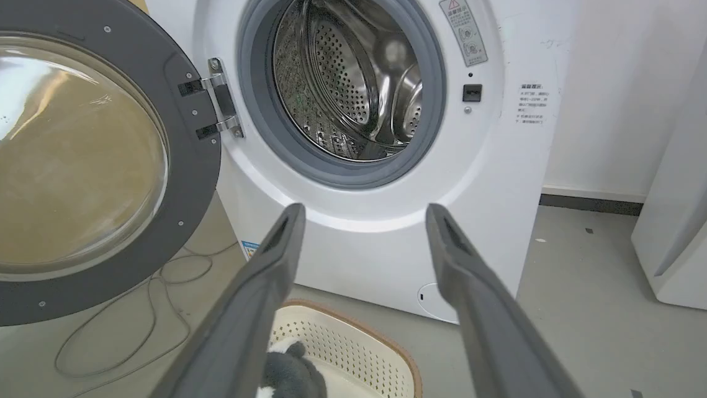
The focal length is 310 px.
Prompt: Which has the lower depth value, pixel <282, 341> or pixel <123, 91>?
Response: pixel <123, 91>

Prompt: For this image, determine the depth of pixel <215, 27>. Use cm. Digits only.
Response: 47.4

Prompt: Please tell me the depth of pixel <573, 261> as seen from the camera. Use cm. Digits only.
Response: 73.2

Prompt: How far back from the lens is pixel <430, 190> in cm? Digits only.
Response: 47.7

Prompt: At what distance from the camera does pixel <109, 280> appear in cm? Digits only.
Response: 48.0

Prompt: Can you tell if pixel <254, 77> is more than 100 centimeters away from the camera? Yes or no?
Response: no

